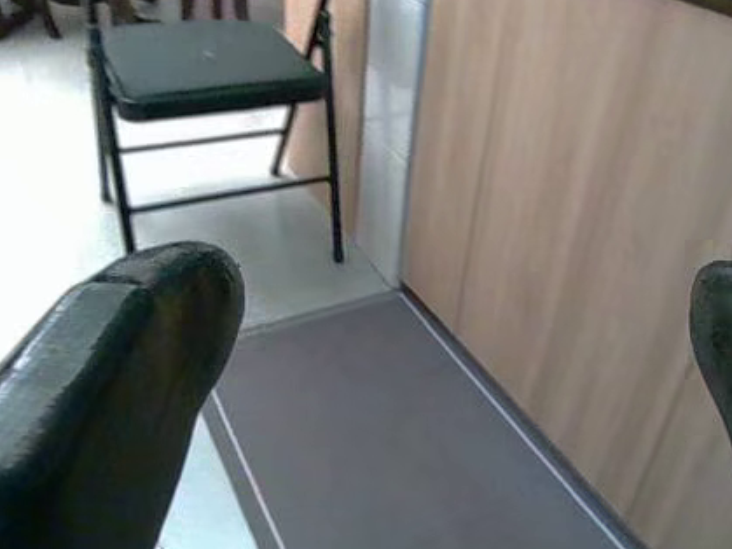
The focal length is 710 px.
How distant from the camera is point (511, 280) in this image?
1150mm

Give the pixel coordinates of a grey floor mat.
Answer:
[421, 504]

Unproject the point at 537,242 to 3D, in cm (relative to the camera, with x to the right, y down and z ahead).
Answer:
(26.1, -4.9, 106.2)

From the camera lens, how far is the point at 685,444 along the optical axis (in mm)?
894

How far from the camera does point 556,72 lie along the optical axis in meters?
0.935

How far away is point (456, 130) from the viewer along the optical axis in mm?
1180

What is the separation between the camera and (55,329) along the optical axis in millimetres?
73

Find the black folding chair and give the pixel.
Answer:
(205,30)

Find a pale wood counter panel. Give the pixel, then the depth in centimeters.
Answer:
(635, 257), 89.1 centimeters

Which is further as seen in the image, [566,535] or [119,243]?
[119,243]

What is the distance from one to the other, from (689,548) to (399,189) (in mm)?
793

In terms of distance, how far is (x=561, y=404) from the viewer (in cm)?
110.7

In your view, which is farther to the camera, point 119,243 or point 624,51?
point 119,243

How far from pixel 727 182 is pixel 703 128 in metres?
0.066

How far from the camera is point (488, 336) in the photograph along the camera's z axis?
1255 mm

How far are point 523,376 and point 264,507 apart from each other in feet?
1.517

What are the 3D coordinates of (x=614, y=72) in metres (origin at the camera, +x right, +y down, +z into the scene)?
(0.308, -0.250, 0.847)

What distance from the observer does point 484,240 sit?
118.9 cm

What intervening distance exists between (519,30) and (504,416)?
621mm
